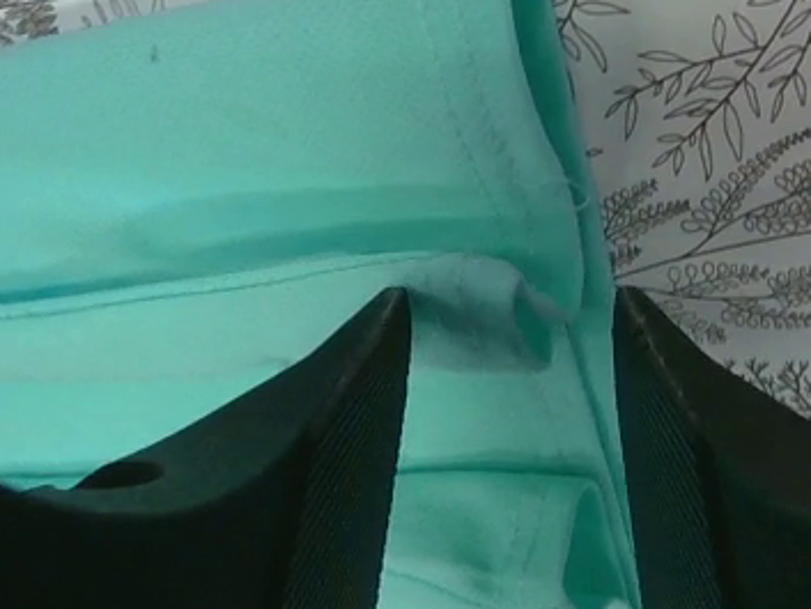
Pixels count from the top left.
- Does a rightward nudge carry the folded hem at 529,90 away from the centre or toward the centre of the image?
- away from the centre
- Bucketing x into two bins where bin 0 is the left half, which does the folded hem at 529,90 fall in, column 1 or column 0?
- column 1
